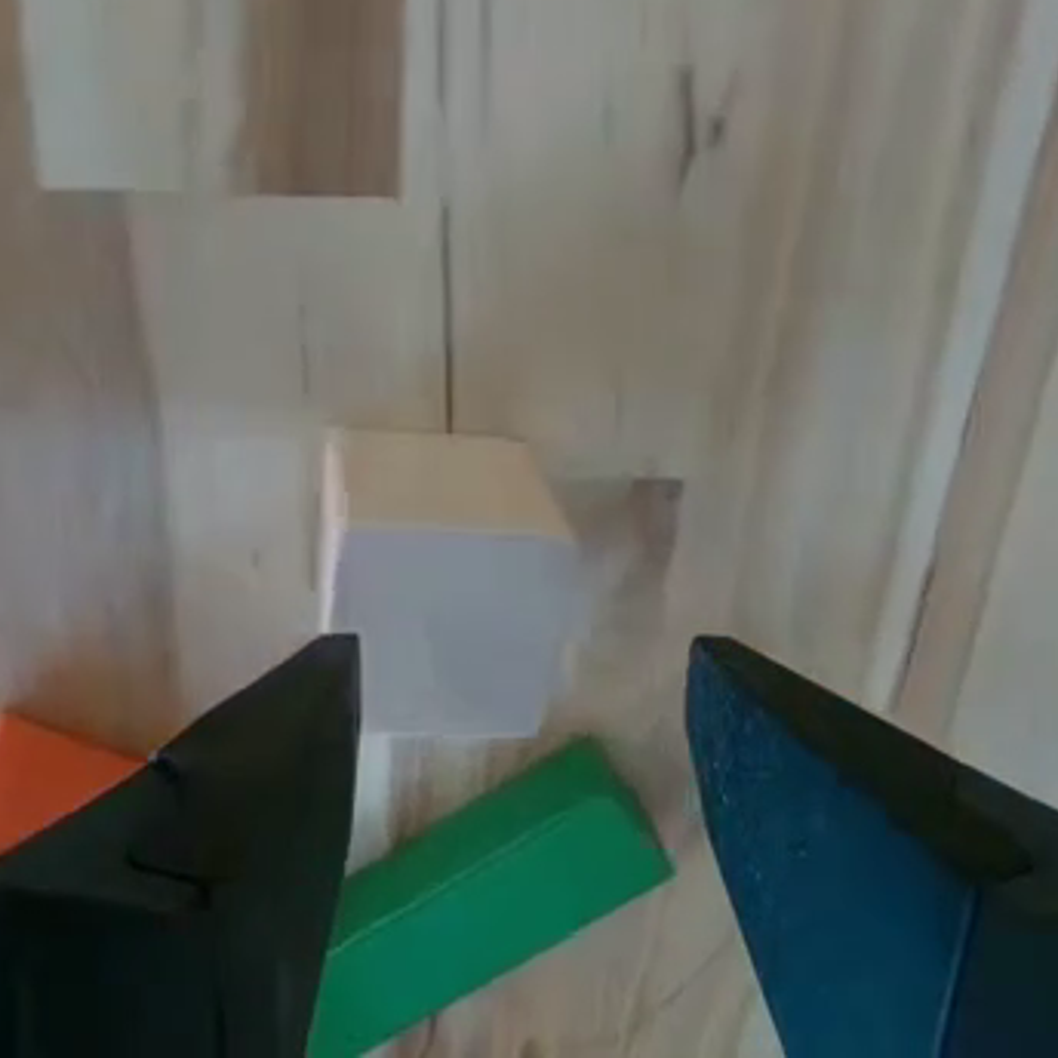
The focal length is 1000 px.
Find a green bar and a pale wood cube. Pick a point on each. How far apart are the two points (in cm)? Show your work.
Green bar: pixel (490, 881), depth ≈ 16.4 cm
Pale wood cube: pixel (444, 576), depth ≈ 11.8 cm
Difference across the image ≈ 5.4 cm
Depth difference = 16.4 − 11.8 = 4.6 cm
Total distance = √(difference across the image² + depth difference²) = √(5.4² + 4.6²) = 7.1 cm
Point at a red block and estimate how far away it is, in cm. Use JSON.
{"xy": [38, 788], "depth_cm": 14.3}
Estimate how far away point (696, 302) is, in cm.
14.0
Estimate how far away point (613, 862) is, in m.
0.166
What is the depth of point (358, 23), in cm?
11.9
